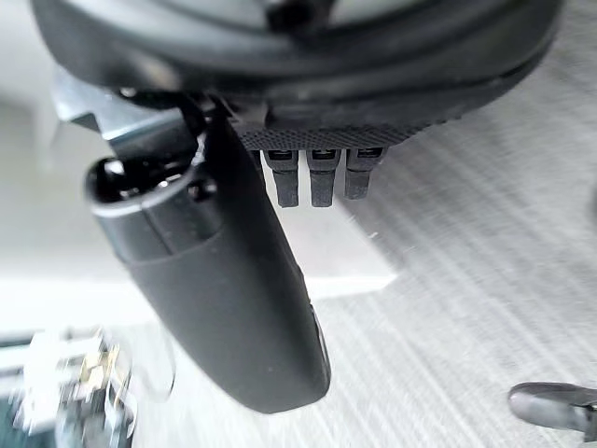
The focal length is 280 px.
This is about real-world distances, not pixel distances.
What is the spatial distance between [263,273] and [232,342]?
0.062 ft

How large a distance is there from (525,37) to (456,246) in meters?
0.604

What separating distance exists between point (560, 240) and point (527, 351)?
0.202 m

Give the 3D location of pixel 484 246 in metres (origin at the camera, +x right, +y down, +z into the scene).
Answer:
(0.352, 0.035, 0.548)

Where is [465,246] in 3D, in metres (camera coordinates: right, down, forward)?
(0.326, 0.036, 0.569)

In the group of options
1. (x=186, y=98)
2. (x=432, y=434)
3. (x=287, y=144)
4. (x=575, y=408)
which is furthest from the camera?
(x=432, y=434)

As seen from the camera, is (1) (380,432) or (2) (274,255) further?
(1) (380,432)

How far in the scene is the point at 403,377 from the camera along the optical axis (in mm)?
625

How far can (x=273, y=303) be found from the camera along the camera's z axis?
0.221 feet

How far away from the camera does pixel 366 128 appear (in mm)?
79

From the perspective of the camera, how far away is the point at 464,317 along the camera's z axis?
0.562m

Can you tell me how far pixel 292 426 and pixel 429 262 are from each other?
1.971 feet

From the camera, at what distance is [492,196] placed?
0.546m

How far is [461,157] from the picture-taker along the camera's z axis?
0.582 m

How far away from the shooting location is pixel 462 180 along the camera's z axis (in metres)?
0.578

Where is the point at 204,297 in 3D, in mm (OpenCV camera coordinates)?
(-21, 15, 60)

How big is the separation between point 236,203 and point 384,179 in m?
0.666

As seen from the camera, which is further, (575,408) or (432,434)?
(432,434)

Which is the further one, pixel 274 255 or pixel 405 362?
pixel 405 362

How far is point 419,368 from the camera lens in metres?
0.606

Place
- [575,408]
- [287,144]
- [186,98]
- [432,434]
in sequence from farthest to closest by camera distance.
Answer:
[432,434] > [575,408] > [287,144] > [186,98]

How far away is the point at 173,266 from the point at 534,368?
654 mm

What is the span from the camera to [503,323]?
0.522 m
